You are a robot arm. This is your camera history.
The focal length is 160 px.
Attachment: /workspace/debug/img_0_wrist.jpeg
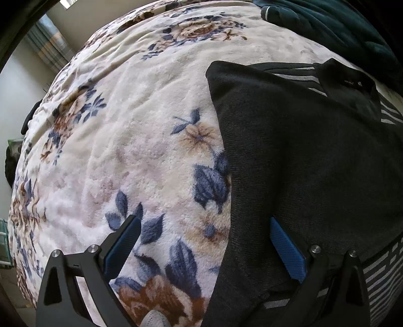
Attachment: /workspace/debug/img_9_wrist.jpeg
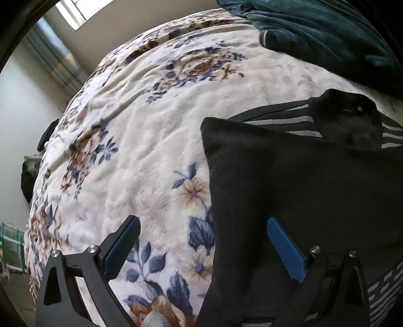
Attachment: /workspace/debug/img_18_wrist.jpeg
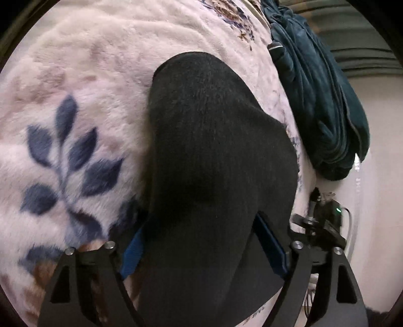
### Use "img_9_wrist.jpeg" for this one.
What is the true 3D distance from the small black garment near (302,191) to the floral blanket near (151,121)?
about 24.0 cm

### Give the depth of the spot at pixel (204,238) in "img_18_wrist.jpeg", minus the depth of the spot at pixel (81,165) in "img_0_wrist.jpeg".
-6.6 cm

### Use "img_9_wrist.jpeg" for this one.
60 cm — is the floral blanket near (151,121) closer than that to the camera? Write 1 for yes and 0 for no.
1

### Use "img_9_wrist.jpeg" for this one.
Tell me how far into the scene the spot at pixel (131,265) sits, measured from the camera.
about 14.9 cm

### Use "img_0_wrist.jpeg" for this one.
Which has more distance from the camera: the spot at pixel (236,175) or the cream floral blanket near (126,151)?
the cream floral blanket near (126,151)

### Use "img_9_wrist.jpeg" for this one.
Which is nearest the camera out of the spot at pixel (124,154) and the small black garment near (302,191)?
the small black garment near (302,191)

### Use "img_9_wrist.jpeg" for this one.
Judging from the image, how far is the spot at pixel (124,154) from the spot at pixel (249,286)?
about 24.3 cm

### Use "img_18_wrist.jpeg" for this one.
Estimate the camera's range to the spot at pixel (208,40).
about 14.6 cm

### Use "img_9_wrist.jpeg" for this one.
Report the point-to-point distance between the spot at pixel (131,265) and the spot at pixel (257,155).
about 19.5 cm

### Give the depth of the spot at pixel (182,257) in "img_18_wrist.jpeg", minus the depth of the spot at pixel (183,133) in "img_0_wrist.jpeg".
-6.2 cm

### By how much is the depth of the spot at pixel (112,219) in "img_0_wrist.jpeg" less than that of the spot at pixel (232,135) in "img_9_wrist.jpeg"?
3.9 cm

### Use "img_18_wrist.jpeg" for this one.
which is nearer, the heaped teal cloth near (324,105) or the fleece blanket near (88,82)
the fleece blanket

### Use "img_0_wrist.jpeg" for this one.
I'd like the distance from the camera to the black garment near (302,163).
about 11.7 cm

